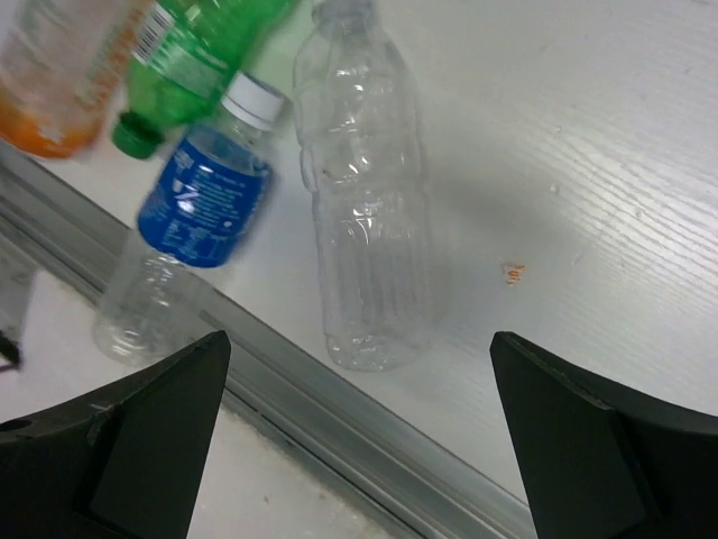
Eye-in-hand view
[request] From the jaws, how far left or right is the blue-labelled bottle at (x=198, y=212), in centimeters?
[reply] Left by 9.3 centimeters
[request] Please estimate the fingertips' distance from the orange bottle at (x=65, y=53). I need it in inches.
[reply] Around 11.2 inches
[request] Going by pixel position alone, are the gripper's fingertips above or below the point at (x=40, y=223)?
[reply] Below
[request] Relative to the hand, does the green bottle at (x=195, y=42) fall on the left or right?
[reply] Left
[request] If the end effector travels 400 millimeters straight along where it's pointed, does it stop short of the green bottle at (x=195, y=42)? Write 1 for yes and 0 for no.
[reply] 0
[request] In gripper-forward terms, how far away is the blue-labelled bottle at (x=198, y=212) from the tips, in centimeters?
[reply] Around 11.4 centimeters
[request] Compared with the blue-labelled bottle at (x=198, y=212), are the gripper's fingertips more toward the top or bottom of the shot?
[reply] Bottom
